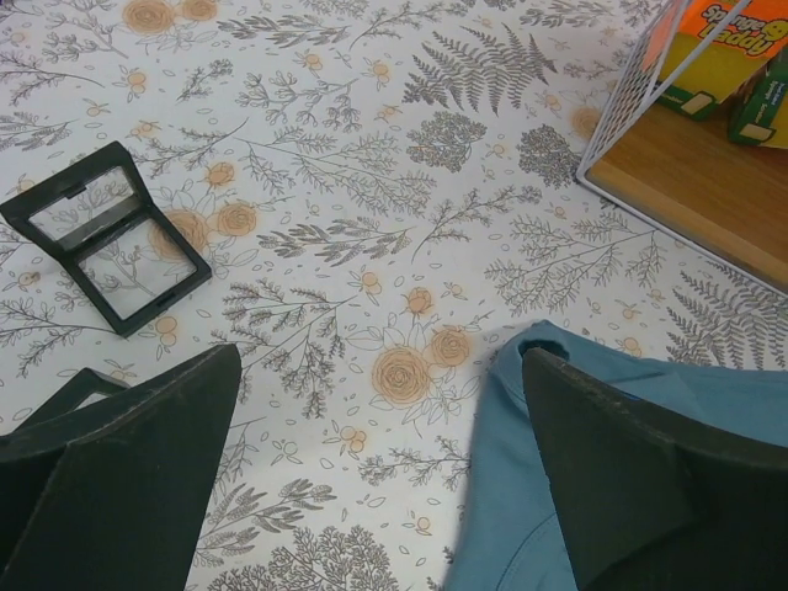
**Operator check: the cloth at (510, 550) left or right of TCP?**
Right.

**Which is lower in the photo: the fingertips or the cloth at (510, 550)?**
The cloth at (510, 550).

